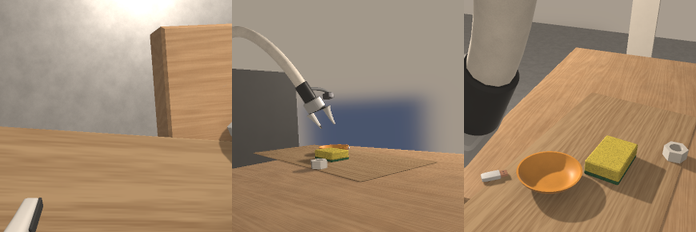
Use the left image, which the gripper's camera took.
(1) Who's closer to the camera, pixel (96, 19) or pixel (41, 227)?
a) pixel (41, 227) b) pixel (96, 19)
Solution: a
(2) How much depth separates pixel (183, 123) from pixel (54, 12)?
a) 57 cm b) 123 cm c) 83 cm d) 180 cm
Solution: c
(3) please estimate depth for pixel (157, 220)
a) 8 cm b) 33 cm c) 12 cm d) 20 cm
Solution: d
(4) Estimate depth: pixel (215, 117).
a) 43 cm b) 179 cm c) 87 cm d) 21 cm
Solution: d
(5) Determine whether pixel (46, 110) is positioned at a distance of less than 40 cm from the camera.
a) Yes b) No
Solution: b
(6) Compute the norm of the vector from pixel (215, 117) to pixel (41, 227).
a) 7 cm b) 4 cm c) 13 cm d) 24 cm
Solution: c
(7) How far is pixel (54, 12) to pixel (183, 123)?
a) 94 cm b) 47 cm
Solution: a
